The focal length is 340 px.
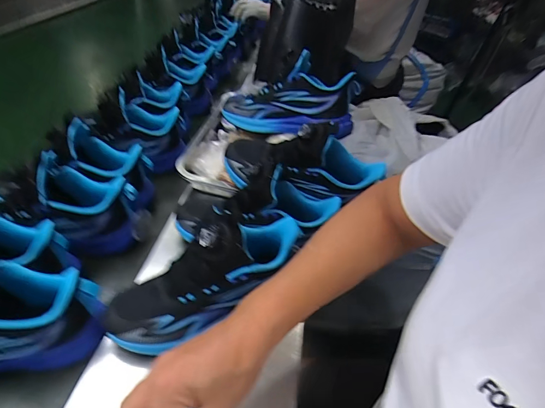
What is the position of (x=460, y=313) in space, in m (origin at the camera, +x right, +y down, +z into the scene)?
(0.113, 0.066, 0.207)

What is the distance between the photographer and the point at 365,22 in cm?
109.6

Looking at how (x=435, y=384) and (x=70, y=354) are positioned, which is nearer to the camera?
(x=435, y=384)

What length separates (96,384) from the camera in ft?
1.524

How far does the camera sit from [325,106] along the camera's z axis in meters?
0.593

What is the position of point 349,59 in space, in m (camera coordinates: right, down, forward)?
(0.264, -0.493, 1.173)

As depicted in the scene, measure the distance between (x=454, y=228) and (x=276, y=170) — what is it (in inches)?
9.38

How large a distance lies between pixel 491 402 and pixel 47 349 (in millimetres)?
409

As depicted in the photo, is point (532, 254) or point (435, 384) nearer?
point (532, 254)

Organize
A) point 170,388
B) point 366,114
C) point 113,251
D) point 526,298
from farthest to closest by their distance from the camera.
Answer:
1. point 366,114
2. point 113,251
3. point 170,388
4. point 526,298

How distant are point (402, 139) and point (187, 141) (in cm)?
67.5

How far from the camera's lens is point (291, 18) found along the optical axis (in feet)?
2.593

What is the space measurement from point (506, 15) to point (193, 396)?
2.626 m

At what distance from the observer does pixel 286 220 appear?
449 mm

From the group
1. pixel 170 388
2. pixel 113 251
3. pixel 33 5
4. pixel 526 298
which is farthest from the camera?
pixel 33 5

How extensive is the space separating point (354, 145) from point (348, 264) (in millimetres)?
715

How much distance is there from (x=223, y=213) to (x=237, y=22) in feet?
3.228

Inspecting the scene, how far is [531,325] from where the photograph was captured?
0.169 meters

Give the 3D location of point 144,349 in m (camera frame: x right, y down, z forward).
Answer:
(-0.144, 0.163, 0.386)

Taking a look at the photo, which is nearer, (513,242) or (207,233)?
(513,242)

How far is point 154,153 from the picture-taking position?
25.25 inches

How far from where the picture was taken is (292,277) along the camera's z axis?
29.5cm

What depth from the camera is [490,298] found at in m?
0.191
